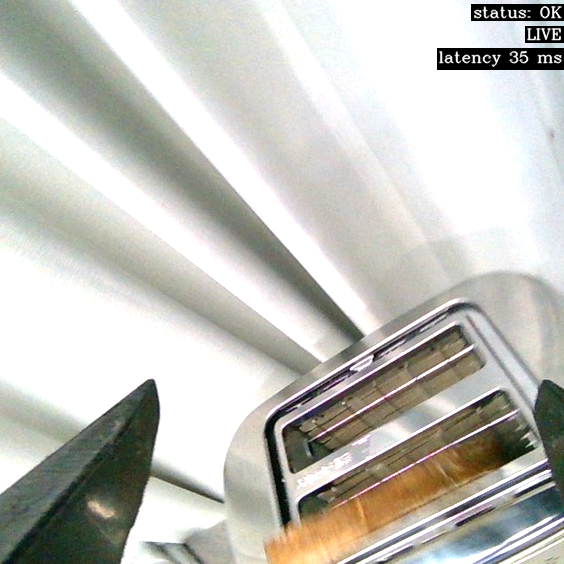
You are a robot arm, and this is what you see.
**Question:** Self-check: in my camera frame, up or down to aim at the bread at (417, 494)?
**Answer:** Down.

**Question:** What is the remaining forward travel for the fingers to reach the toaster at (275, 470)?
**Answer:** 5.0 in.

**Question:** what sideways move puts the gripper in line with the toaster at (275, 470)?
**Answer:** 0.9 in to the left.

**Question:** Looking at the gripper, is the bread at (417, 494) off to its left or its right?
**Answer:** Right.

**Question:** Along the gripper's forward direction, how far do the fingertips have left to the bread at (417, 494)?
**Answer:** 3.2 in.

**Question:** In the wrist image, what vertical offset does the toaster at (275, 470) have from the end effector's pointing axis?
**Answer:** 7.2 in down.

